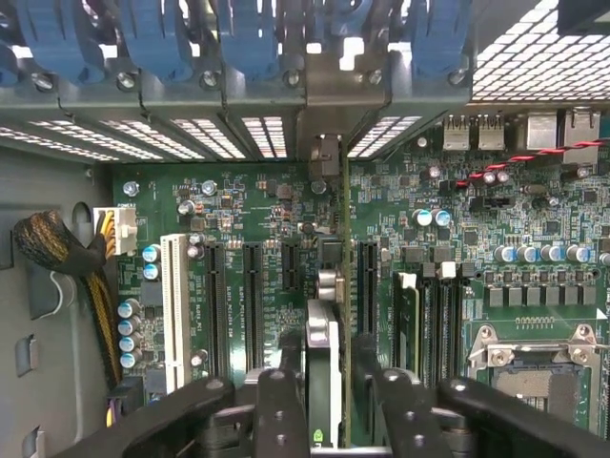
Input: How far does the camera sit from the green motherboard at pixel (257, 219)?
Output: 20.3 centimetres
Input: At what distance from the camera does the point at (426, 344) appear?
Output: 20.7 centimetres
Input: Could you work out the distance between the point at (568, 386) and the point at (259, 114)?
Output: 22.8 centimetres
Input: Give me the depth of the point at (441, 73).
Output: 9.0 centimetres
Input: is the camera less than 35 centimetres away from the point at (552, 369)
(yes/no)
Output: Yes
